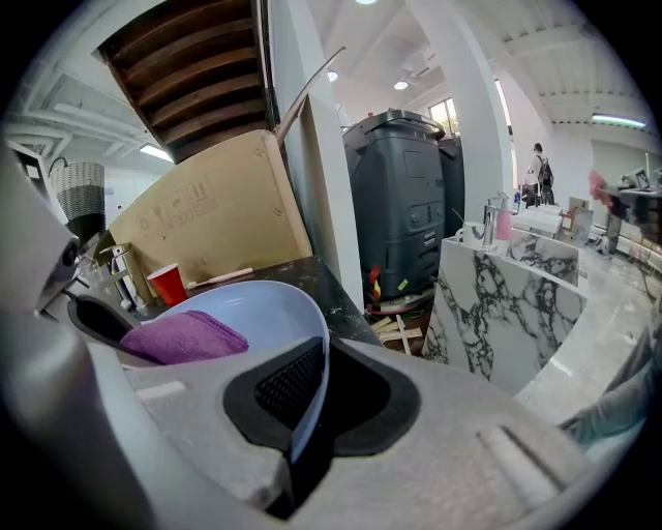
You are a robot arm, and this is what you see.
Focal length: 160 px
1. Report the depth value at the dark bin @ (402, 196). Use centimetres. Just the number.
64
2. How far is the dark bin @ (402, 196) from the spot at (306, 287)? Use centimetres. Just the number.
64
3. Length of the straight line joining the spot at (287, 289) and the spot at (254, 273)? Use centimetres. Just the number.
22
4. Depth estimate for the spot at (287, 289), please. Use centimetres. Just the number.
17
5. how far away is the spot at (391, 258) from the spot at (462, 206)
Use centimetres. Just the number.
66
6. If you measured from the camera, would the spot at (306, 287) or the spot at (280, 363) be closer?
spot at (280, 363)
